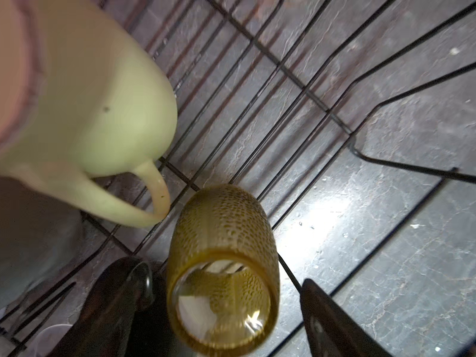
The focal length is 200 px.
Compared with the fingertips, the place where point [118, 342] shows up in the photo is lower.
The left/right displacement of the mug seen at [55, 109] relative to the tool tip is 4.8cm left.
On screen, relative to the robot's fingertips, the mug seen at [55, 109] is higher.
